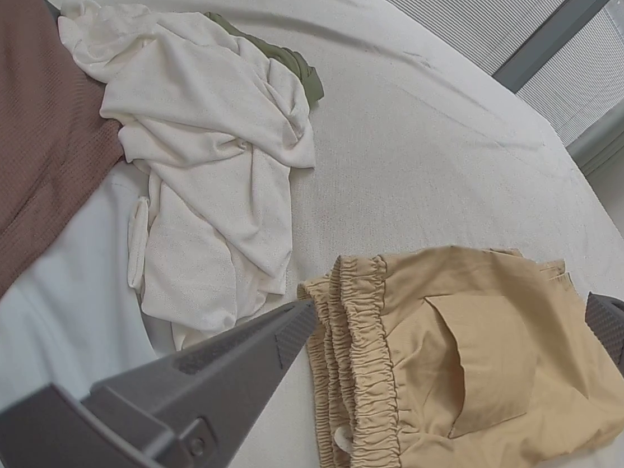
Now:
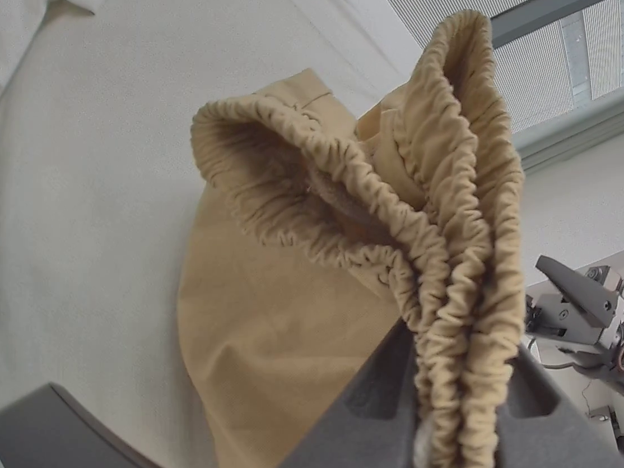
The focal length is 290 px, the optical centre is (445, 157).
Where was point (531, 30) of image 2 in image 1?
[581, 25]
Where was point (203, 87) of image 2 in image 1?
[401, 190]
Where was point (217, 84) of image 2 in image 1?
[407, 184]
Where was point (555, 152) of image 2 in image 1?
out of view
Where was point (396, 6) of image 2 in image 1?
[455, 45]
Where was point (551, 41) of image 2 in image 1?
[602, 28]
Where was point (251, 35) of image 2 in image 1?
[402, 135]
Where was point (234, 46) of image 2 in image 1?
[399, 150]
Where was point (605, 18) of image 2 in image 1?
out of view
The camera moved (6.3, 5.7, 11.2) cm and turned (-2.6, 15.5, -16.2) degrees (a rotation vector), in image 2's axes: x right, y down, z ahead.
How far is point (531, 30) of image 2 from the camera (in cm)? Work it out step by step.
In image 1: (581, 25)
Lens distortion: too large to triangulate
Depth ≈ 129.2 cm
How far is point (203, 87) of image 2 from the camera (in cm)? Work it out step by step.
In image 1: (401, 190)
Lens distortion: too large to triangulate
Depth ≈ 20.4 cm
